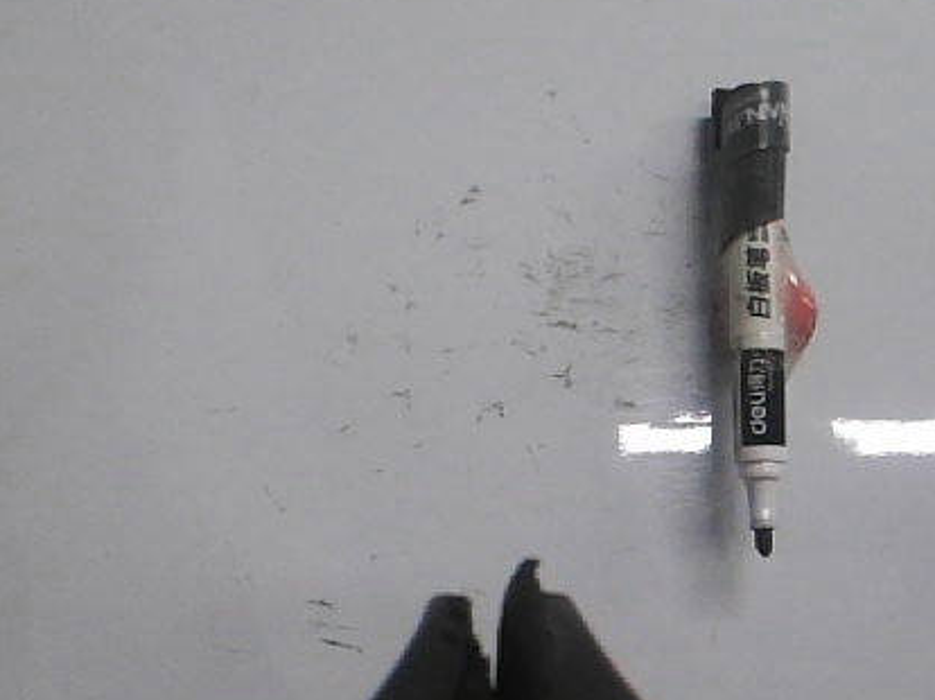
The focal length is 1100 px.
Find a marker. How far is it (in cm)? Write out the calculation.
Location: (753, 111)
Endpoints: (750, 85), (781, 475)
Size in the image = √((781 − 750)² + (475 − 85)²) = 391 px
Real size ≈ 11.5 cm
Depth = focal length × real size / size in the image = 1100 × 11.5 / 391 = 32.4 cm
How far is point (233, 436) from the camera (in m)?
0.355
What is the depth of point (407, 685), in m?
0.102
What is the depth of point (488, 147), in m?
0.354
